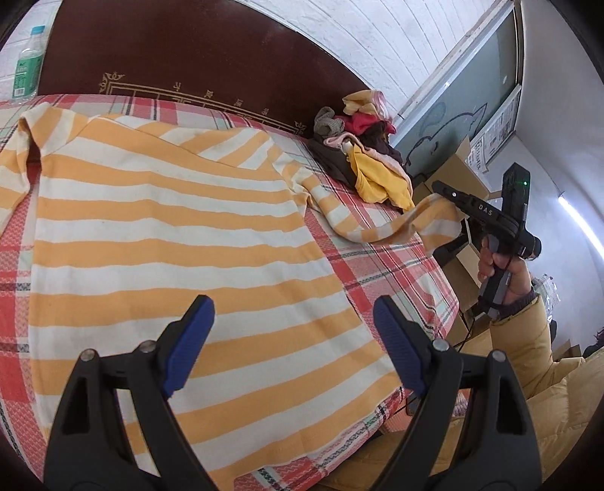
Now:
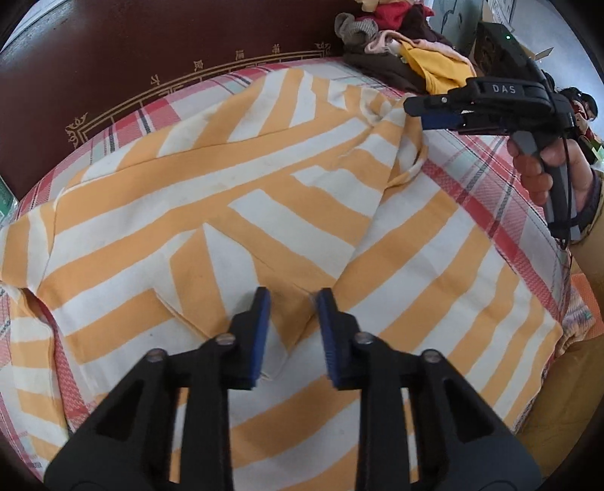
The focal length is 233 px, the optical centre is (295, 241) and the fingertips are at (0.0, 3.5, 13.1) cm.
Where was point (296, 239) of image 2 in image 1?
[204, 227]
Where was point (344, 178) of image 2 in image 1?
[253, 209]
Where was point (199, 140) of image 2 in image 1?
[184, 143]
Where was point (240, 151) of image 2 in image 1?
[201, 164]
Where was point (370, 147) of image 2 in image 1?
[282, 203]
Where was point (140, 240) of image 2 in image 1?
[123, 175]
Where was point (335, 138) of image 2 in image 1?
[262, 186]
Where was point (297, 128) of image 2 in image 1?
[241, 170]
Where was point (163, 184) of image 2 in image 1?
[152, 155]
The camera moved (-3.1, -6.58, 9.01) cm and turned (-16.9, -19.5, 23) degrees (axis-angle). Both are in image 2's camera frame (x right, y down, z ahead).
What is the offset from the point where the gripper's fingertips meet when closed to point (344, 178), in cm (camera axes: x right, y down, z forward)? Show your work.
In image 1: (253, 209)
Lens distortion: too large to triangulate
Depth ≈ 17.2 cm
Right of the camera ≈ 3.8 cm
Down from the camera ≈ -4.9 cm
From the fingertips = (right, down, depth) - fingertips = (3.8, -4.9, 17.2) - (0.0, 3.5, 13.1) = (3.8, -8.4, 4.1) cm
Between the fingers? no
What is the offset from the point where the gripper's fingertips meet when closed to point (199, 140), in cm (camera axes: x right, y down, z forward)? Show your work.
In image 1: (184, 143)
Lens distortion: too large to triangulate
Depth ≈ 17.7 cm
Right of the camera ≈ -8.4 cm
Down from the camera ≈ -8.8 cm
From the fingertips = (right, down, depth) - fingertips = (-8.4, -8.8, 17.7) - (0.0, 3.5, 13.1) = (-8.4, -12.3, 4.6) cm
Between the fingers? no
